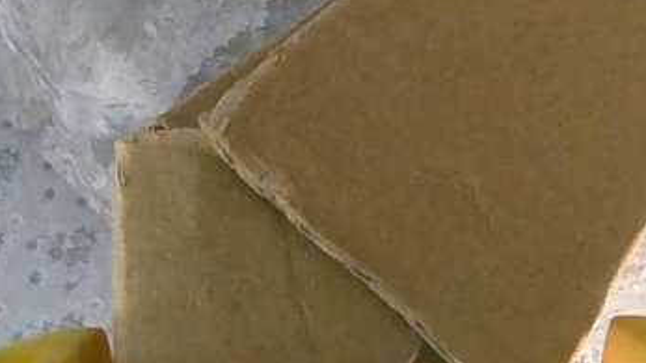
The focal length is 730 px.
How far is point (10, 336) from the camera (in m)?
0.68
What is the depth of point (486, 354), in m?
0.08
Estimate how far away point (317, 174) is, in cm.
8.8
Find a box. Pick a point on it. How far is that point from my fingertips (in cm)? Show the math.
Where the fingertips would meet: pixel (360, 358), depth ≈ 9.3 cm
Box: pixel (376, 231), depth ≈ 8.7 cm
Forward = object depth − fingertip depth = 8.7 − 9.3 = -0.6 cm
Right of the fingertips ≈ 0.2 cm
Down from the fingertips ≈ -1.8 cm
Straight-line distance = √(forward² + right² + down²) = √((-0.6)² + 0.2² + (-1.8)²) = 1.9 cm
